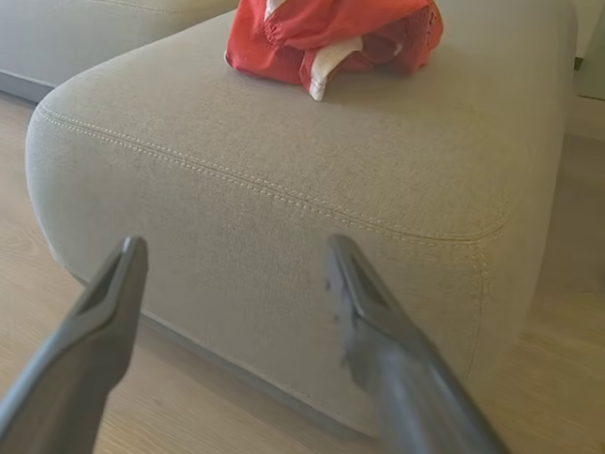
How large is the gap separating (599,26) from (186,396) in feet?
4.931

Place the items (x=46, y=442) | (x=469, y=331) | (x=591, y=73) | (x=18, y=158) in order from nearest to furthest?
(x=46, y=442), (x=469, y=331), (x=18, y=158), (x=591, y=73)

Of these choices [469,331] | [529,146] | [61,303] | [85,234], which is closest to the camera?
[469,331]

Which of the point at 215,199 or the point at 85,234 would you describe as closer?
the point at 215,199

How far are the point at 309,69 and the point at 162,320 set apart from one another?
33.4cm

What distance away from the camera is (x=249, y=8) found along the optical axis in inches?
18.20

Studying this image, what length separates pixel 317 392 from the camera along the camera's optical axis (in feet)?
1.532

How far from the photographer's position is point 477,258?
364 millimetres

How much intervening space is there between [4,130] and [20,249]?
1.653 ft

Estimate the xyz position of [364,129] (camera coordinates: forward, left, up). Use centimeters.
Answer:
(41.8, -5.5, 8.8)

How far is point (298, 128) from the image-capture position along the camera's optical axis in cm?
41.9

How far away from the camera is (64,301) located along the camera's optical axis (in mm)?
706

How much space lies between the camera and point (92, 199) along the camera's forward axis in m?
0.484

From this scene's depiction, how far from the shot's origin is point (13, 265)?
0.751 meters

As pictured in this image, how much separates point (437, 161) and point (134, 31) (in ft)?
2.358

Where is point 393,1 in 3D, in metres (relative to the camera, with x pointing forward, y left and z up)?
(0.401, -0.079, 0.198)

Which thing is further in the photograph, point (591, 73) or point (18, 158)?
point (591, 73)

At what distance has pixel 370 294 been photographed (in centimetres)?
8.8

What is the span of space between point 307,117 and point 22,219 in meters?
0.695

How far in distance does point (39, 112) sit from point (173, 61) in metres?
0.167

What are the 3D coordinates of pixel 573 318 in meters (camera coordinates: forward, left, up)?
(0.775, -0.421, -0.142)

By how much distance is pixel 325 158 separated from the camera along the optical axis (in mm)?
394
